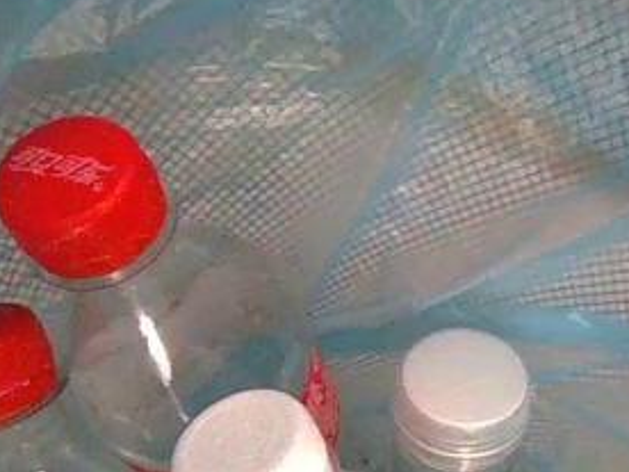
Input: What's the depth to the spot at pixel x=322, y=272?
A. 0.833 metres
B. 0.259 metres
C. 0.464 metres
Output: B
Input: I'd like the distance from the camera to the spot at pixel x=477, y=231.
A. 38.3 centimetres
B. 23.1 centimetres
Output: B
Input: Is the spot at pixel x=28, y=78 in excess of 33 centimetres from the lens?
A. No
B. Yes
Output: A
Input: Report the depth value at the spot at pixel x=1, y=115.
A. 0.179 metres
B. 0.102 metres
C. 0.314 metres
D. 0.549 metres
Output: A
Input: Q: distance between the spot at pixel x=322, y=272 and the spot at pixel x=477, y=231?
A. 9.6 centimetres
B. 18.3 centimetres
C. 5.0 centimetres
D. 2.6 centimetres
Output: C
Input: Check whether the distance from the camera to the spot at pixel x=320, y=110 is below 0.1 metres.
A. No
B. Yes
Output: A
